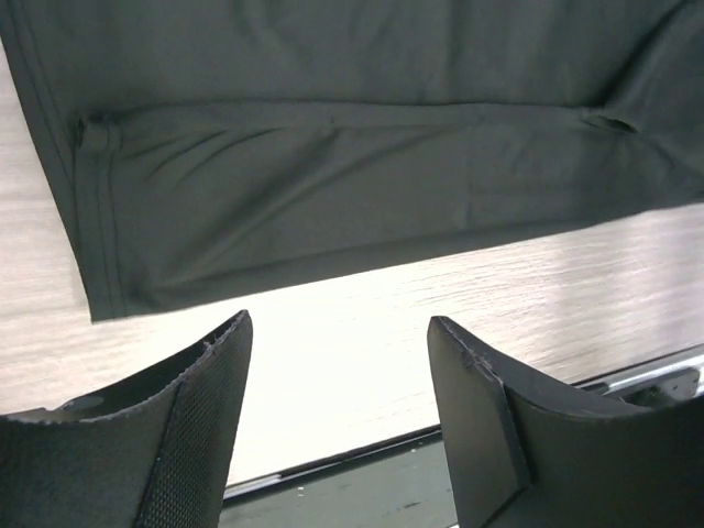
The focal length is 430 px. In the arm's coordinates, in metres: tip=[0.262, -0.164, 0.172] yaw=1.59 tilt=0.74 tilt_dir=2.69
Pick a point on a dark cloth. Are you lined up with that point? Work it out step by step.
Dark cloth: pixel (233, 147)
Spot straight below the gripper: (255, 244)
Gap right in the image: about -0.011 m
Gap up in the image: about 0.062 m
Image right, in the arm's axes = (cos(yaw), sin(yaw)) = (cos(1.59), sin(1.59)) = (-0.019, 1.000)
Image up, in the arm's axes = (-sin(yaw), cos(yaw)) = (-1.000, -0.019)
Move = gap right * image right + gap up * image up = -0.011 * (-0.019, 1.000) + 0.062 * (-1.000, -0.019) = (-0.062, -0.012) m
Goal = tip + move = (0.262, -0.164) + (-0.062, -0.012) = (0.200, -0.176) m
Distance to move = sqrt((-0.062)^2 + (-0.012)^2) = 0.063 m
Lined up (within 0.02 m)? 0.063 >= 0.02, so no
